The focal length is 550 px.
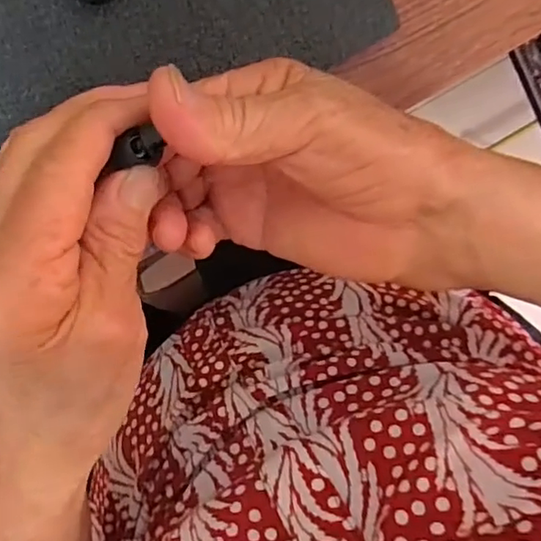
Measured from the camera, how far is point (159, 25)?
231 millimetres

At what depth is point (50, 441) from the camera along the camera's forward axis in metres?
0.17

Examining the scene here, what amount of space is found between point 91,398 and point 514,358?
25.9cm

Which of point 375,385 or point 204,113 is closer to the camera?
point 204,113

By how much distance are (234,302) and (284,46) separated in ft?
0.56

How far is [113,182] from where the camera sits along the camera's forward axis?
171 millimetres

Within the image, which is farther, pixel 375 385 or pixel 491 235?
pixel 375 385

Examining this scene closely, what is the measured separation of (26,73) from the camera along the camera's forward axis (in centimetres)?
22.2

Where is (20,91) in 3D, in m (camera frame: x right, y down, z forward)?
(-0.111, -0.080, 0.223)

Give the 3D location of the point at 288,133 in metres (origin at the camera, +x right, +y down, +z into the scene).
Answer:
(0.005, -0.043, 0.171)

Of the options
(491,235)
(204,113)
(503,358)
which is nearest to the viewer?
(204,113)

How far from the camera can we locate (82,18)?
0.22 m

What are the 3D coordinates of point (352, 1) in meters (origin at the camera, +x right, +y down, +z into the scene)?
(0.037, -0.123, 0.248)

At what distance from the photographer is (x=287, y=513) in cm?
24.1

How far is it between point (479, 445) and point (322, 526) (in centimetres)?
6.7

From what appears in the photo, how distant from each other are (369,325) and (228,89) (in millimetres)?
178

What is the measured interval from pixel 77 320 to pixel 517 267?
0.16 m

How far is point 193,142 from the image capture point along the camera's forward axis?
16.0 cm

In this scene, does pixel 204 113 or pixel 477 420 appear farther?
pixel 477 420

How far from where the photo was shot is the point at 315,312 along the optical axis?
1.092ft

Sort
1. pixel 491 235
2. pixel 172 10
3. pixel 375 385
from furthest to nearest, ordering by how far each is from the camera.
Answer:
pixel 375 385 → pixel 172 10 → pixel 491 235

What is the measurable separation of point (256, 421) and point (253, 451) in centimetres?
1.5

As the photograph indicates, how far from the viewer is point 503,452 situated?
0.748 feet
